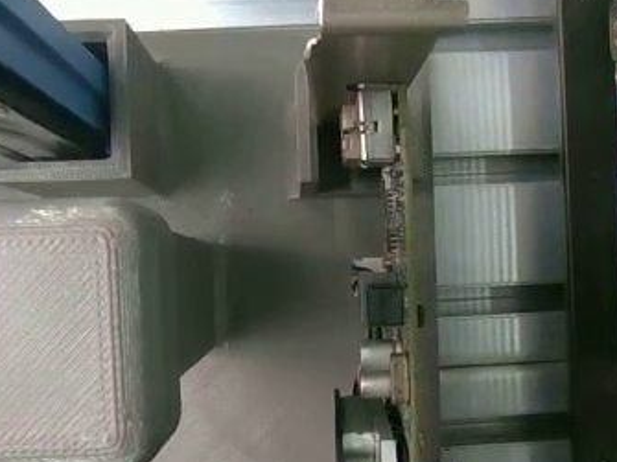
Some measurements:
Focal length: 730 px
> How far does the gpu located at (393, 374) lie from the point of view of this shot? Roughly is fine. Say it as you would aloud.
fourteen centimetres
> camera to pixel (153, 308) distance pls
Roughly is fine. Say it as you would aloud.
seven centimetres
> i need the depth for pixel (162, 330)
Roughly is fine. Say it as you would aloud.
eight centimetres
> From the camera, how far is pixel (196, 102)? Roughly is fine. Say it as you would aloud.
twenty-one centimetres
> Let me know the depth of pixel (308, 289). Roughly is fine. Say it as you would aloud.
twenty-one centimetres
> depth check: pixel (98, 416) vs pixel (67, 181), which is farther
pixel (67, 181)
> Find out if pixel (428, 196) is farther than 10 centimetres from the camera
yep
